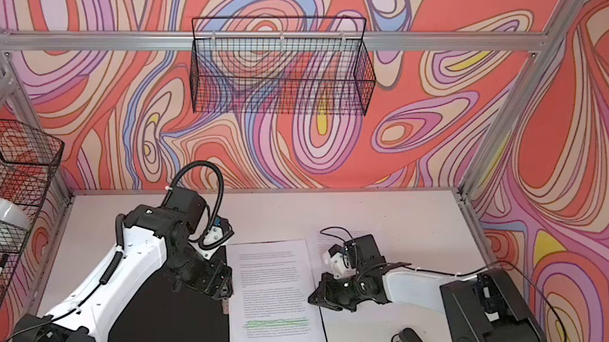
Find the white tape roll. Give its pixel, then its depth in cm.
(19, 215), 75.5 cm
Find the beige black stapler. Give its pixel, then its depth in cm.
(407, 340), 89.7 cm
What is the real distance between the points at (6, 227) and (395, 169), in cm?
100.6
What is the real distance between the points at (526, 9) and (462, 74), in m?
0.169
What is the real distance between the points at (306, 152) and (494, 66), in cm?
49.1
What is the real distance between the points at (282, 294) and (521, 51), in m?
0.774
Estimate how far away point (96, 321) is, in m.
0.480
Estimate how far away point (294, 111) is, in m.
1.095
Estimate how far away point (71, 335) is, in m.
0.455
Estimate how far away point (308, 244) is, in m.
1.104
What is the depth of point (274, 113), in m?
1.103
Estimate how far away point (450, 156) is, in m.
1.209
